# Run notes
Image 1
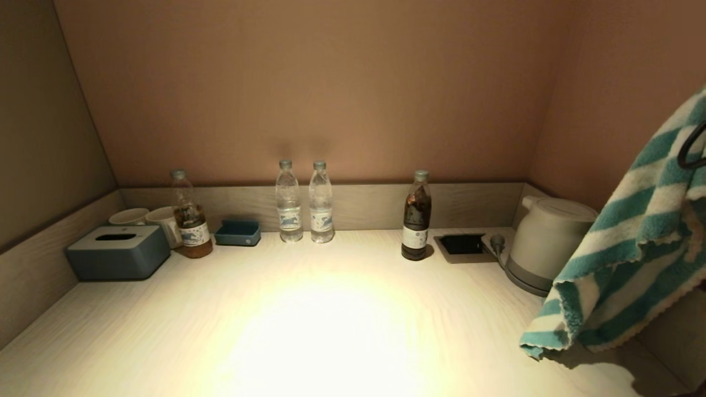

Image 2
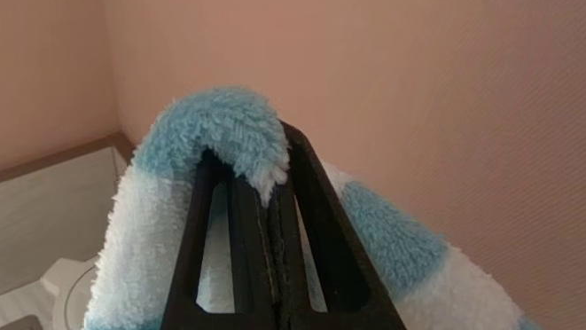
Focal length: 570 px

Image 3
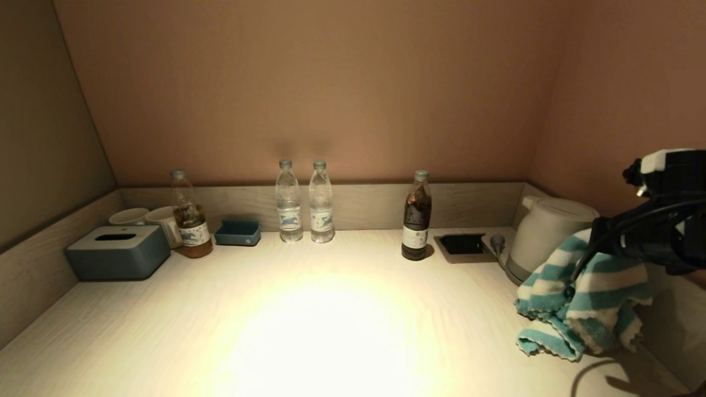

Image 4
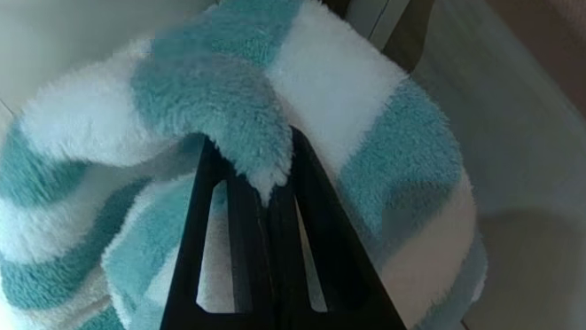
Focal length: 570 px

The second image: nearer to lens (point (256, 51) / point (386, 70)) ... point (386, 70)
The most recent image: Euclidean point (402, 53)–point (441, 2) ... 4 cm
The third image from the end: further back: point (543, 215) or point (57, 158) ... point (57, 158)
